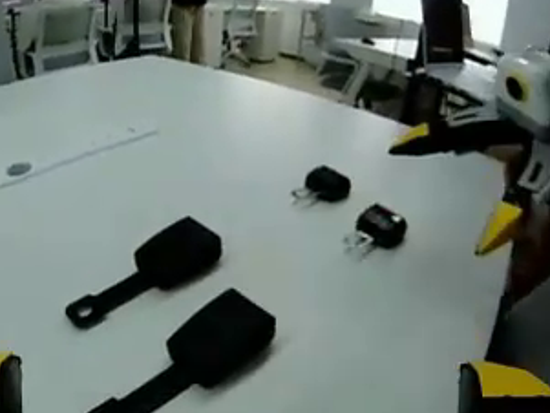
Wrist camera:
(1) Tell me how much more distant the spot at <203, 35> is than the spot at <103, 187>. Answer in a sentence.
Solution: The spot at <203, 35> sits 304.1 cm further back.
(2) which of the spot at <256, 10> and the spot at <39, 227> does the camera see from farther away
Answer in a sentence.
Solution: The spot at <256, 10> is the more distant one.
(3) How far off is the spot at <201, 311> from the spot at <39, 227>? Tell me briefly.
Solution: Straight line: 22.8 cm.
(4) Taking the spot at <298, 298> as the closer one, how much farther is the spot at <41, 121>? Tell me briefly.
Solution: Something like 27.9 cm.
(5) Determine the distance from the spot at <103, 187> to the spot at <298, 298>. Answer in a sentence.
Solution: I get 28.3 cm.
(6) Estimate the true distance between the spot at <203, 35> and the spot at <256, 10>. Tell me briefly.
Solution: Somewhere around 128.5 cm.
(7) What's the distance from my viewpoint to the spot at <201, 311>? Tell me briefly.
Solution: About 27.8 cm.
